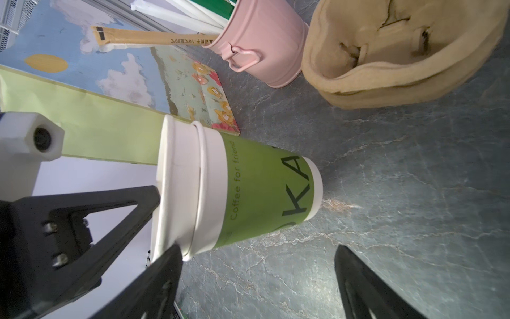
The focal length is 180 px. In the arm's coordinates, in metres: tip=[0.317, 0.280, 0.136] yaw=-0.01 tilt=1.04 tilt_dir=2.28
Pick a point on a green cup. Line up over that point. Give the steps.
Green cup: at (265, 193)
Going straight down, the gripper lands at: (349, 230)
Offset right in the image: about -0.011 m
Offset up in the image: about 0.031 m
Image right, in the arm's axes = (cos(yaw), sin(yaw)) = (cos(-0.01), sin(-0.01)) = (1.000, -0.010)
Image up, in the arm's axes = (-sin(yaw), cos(yaw)) = (0.010, 1.000)
Move = offset right * image right + offset up * image up = -0.011 * (1.000, -0.010) + 0.031 * (0.010, 1.000) = (-0.011, 0.031) m
New position = tip + move = (0.317, 0.280) + (-0.011, 0.031) = (0.306, 0.311) m
Distance to move = sqrt((-0.011)^2 + 0.031^2) = 0.033 m
Lined up to begin with (within 0.02 m)? 0.033 >= 0.02, so no
